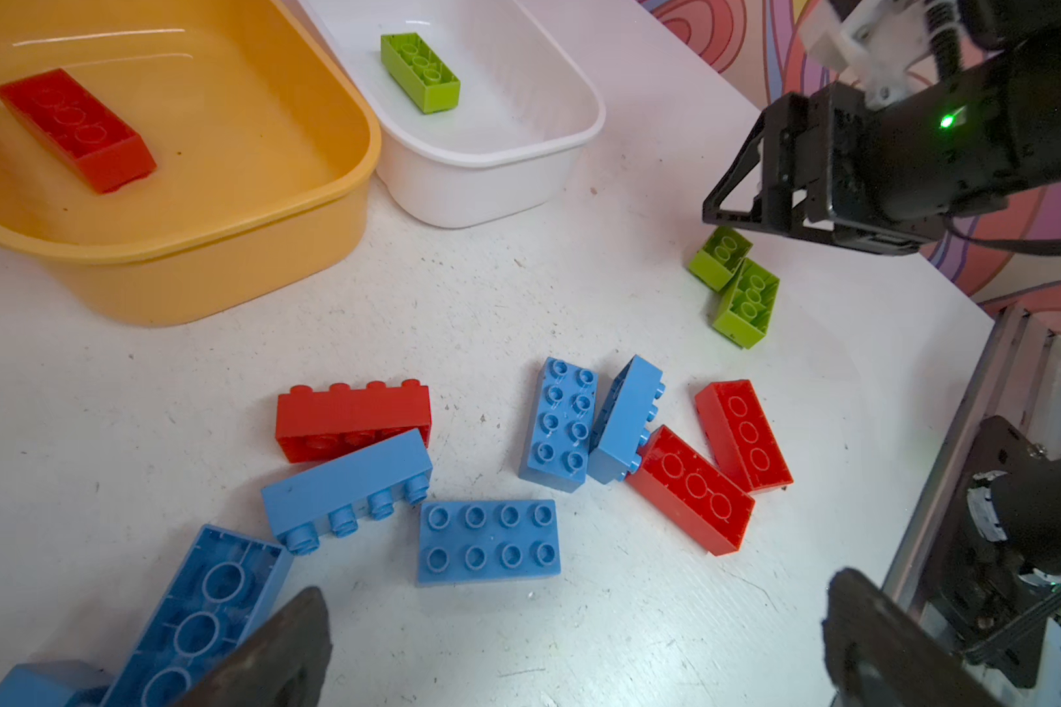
Making a collage where they overlap and the real depth order is kept, which of the blue brick located at [483, 541] or the lime green lego located at [422, 74] goes in front? the blue brick
If the camera had to face away from the yellow container located at [196, 58], which way would it rotate, right or left? right
If the only one of the lime green lego located at [422, 74] and the blue brick located at [483, 541] left unmoved is the one nearest the lens, is the blue brick located at [483, 541] left unmoved? yes
Suppose the yellow container located at [196, 58] moved straight down the image without any sideways drift. Would it end up in the left half of the frame? yes
